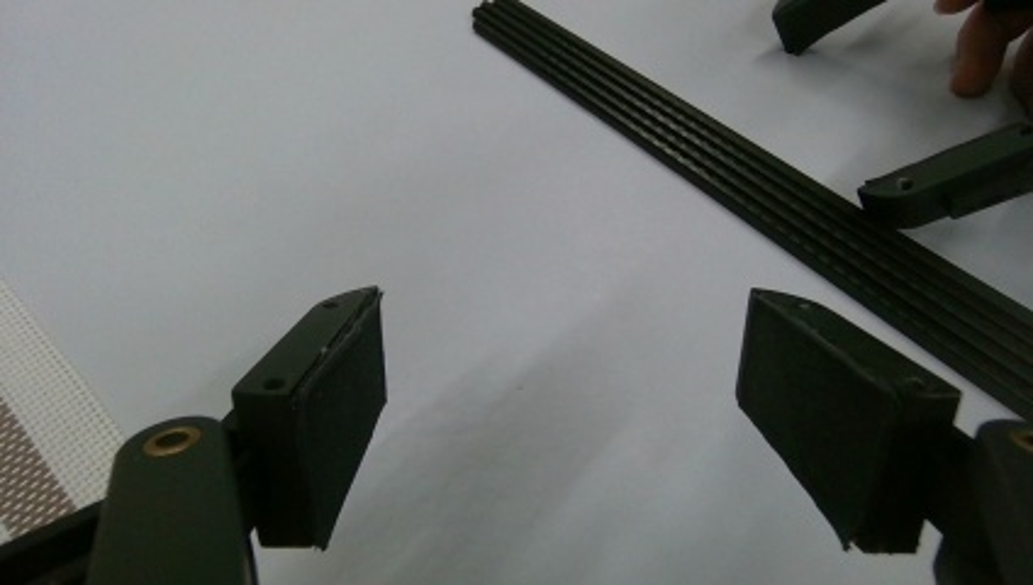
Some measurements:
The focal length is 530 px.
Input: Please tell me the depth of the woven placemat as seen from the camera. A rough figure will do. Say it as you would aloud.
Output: twelve centimetres
